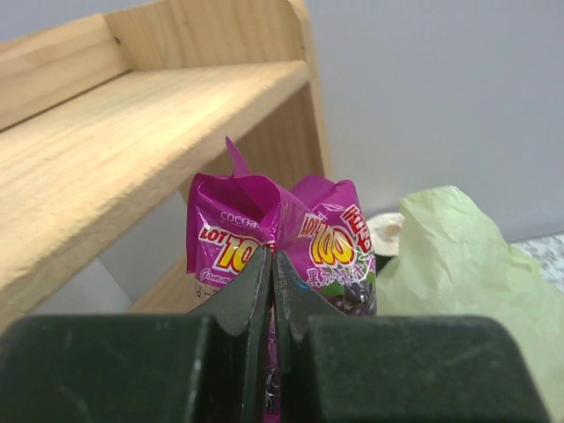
Prompt: How much distance separates the camera from the point at [85, 181]? Report lengths in inches.
Response: 6.0 in

Prompt: Quick one: the point at [108, 297] or the point at [563, 321], which is farther out from the camera?
Response: The point at [108, 297]

Prompt: Which one's further back, the point at [270, 85] or the point at [254, 190]?
Response: The point at [270, 85]

Prompt: Along the viewing direction, how far away is the point at [122, 253]? Report lengths in inches.
Response: 25.1 in

Prompt: What is the depth value of the point at [531, 119]? Report lengths in inches.
Response: 20.0 in

